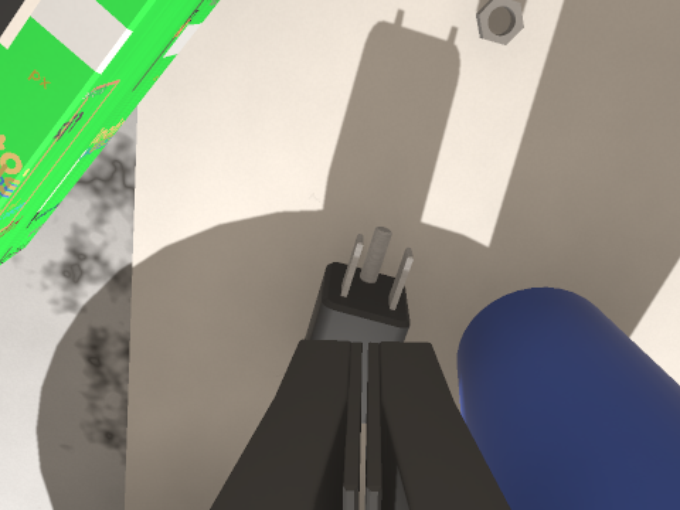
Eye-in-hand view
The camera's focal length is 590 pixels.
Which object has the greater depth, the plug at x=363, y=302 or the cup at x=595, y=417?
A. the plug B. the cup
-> A
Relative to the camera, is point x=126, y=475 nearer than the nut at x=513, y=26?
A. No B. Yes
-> A
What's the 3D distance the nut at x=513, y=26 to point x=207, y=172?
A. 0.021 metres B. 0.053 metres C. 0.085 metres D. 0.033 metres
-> C
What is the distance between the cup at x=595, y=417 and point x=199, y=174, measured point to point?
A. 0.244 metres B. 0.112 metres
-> B
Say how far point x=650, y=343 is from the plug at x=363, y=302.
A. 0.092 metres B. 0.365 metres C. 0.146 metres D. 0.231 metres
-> A
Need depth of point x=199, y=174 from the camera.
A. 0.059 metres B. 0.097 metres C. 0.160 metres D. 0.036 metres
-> C
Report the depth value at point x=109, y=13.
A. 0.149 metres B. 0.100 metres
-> B
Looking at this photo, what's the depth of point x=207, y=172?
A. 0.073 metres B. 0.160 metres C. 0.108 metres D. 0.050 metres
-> B
